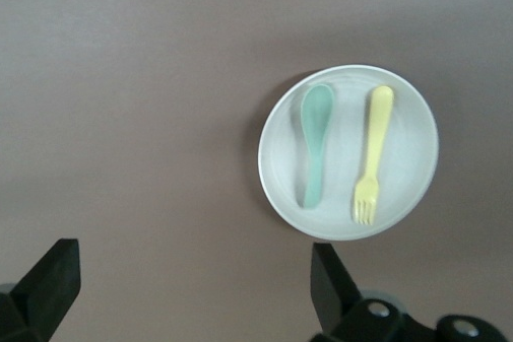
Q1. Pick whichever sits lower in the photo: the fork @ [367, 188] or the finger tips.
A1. The finger tips are lower in the photo.

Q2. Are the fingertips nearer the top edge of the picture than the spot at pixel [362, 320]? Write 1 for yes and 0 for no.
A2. 1.

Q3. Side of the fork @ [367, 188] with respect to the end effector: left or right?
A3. For the fork @ [367, 188], it's right.

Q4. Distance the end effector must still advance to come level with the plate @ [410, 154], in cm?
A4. Something like 28.7 centimeters.

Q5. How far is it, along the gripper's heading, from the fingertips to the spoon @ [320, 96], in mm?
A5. 264 millimeters in the pointing direction.

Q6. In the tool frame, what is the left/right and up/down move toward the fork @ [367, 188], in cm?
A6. Aligning the claw with the fork @ [367, 188] in the tool frame takes 17.9 centimeters to the right and 4.7 centimeters down.

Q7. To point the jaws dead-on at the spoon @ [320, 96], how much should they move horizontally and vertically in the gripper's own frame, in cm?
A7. It's 11.7 centimeters to the right and 6.0 centimeters up in the gripper's frame.

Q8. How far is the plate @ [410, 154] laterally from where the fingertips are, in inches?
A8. That's 9.0 inches to the right.

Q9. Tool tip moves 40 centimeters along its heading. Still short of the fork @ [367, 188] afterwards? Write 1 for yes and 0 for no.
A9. 0

